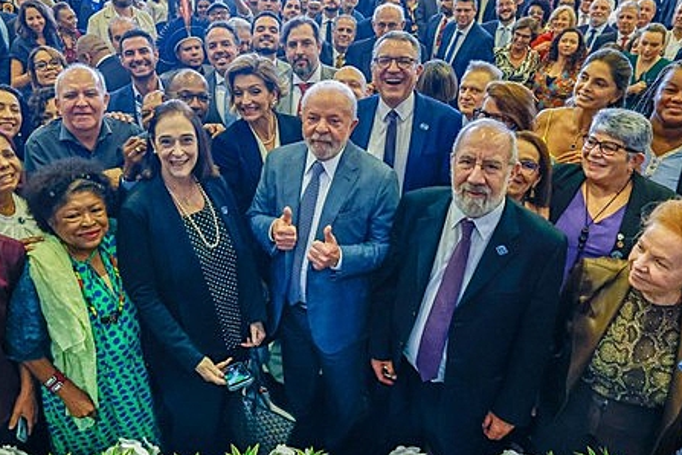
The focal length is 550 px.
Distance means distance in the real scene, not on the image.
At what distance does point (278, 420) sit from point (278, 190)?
950 mm

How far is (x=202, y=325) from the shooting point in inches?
88.1

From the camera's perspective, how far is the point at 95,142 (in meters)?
2.71

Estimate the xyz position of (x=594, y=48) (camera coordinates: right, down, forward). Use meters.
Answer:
(2.62, -1.90, 5.88)

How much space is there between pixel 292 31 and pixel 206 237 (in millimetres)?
2344

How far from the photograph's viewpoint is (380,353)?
2.37 meters

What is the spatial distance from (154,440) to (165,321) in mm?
521

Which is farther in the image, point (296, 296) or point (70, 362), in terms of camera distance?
point (296, 296)

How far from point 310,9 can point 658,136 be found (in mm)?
4889

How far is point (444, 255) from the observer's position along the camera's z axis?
2.14 m

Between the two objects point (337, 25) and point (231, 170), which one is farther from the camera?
point (337, 25)

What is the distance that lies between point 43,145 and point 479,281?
83.7 inches

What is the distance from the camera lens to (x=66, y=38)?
520cm

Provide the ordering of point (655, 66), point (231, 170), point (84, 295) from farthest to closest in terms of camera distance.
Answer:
point (655, 66) → point (231, 170) → point (84, 295)

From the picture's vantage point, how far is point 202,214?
2.20 meters

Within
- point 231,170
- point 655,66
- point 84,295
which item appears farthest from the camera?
point 655,66

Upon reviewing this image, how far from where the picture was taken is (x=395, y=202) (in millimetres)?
2351

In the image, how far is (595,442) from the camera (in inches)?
79.8

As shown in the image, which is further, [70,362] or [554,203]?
[554,203]

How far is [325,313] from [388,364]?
1.07 ft

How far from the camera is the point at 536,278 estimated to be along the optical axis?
2020 mm

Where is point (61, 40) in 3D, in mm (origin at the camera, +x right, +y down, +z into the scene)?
(-2794, -1861, 5076)

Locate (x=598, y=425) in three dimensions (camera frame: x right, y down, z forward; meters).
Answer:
(0.85, 0.65, 2.01)
